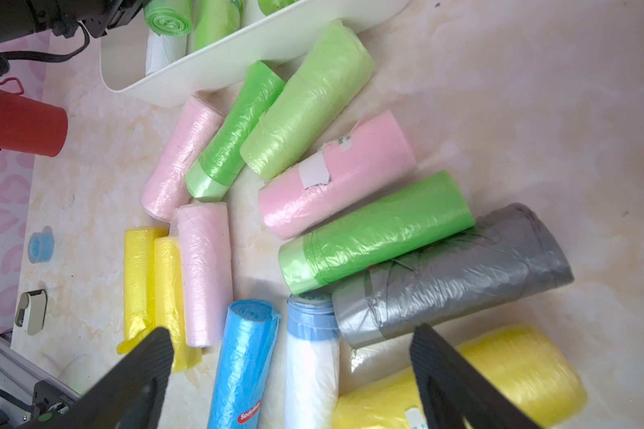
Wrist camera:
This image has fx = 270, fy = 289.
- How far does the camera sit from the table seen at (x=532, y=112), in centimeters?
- The camera sees the table seen at (x=532, y=112) at a depth of 19.9 cm.
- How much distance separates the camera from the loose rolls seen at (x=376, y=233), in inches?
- Measured from the camera, the loose rolls seen at (x=376, y=233) is 8.0 in away.
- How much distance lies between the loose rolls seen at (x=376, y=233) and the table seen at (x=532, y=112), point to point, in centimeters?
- The loose rolls seen at (x=376, y=233) and the table seen at (x=532, y=112) sit about 14.0 cm from each other.
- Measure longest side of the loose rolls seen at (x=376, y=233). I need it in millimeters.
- End to end, the loose rolls seen at (x=376, y=233) spans about 145 mm.
